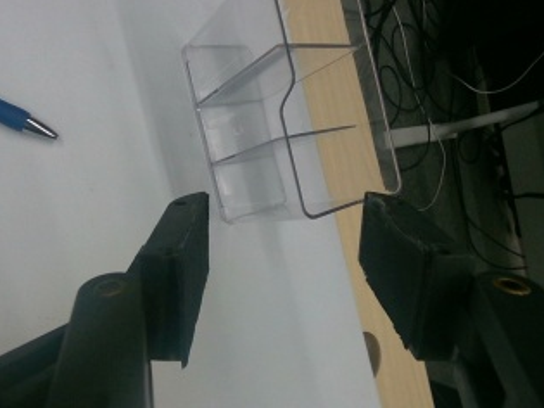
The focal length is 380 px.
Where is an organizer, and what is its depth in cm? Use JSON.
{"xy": [284, 82], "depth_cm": 17.9}
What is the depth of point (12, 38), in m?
0.20
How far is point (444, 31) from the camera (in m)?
1.35
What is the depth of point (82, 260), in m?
0.21
